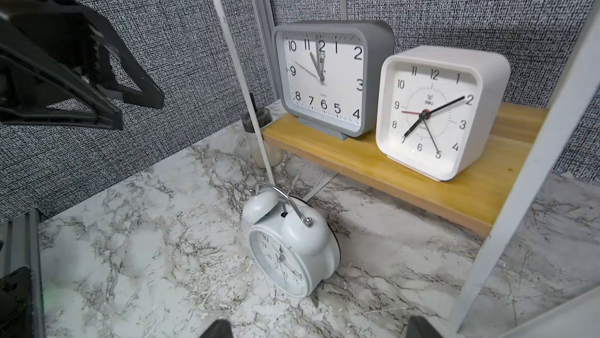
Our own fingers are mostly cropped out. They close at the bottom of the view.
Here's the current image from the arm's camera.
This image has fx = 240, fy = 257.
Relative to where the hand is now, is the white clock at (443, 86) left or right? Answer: right
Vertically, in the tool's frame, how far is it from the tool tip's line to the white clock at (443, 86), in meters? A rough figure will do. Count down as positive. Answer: -0.07
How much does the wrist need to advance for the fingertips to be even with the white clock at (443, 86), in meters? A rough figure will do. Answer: 0.14
